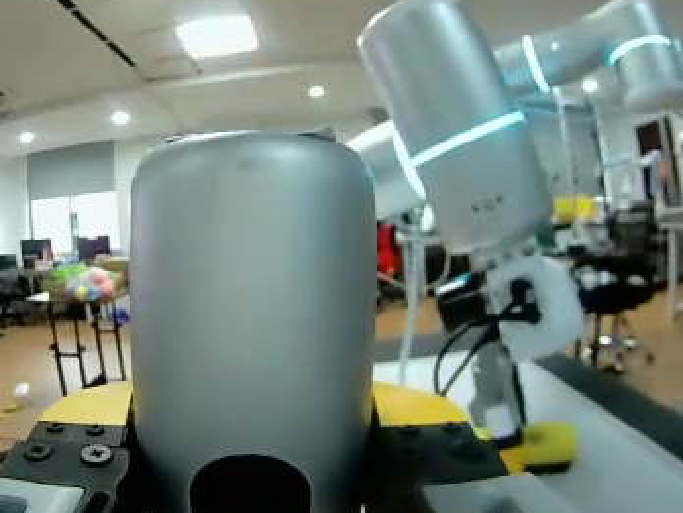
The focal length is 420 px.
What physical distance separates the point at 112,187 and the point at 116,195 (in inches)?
4.69

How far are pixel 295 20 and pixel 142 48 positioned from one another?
4.286ft

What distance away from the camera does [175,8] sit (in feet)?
7.787

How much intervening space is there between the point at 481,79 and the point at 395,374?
1.596ft

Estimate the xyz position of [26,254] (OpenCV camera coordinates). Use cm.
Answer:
(-410.0, 9.0, 434.8)

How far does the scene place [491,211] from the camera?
27.2cm

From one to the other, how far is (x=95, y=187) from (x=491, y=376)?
547.7 cm

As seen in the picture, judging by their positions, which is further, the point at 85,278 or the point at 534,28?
the point at 534,28

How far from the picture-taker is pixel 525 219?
0.270 m

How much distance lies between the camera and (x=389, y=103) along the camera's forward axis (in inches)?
11.74

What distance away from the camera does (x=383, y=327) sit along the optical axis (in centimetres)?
365.2

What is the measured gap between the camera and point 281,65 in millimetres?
3749

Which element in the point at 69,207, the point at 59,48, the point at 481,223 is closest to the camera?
the point at 481,223

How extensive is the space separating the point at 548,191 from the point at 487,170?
58 mm

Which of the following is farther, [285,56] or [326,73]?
[326,73]

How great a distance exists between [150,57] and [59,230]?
2914 mm

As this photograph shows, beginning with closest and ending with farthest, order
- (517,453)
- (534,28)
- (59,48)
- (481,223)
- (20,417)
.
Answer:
(481,223)
(517,453)
(20,417)
(59,48)
(534,28)

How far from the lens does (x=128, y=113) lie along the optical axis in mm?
4098

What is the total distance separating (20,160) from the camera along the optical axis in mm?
4498

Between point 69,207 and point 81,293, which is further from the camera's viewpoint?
point 69,207

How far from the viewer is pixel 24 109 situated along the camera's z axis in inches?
130.65

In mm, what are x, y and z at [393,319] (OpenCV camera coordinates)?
(507, 603, 3955)

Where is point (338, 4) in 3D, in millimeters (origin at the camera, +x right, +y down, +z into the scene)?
(48, -1884, 2747)
